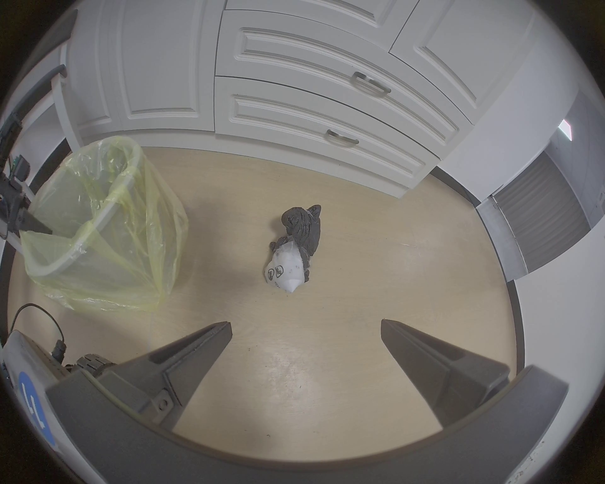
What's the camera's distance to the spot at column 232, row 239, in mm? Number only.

377

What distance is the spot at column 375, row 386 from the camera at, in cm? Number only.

29.8

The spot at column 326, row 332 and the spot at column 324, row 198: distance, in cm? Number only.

40.1

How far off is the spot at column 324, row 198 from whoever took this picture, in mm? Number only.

535

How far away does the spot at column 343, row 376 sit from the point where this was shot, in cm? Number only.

29.7

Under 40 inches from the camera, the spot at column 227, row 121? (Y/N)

Y

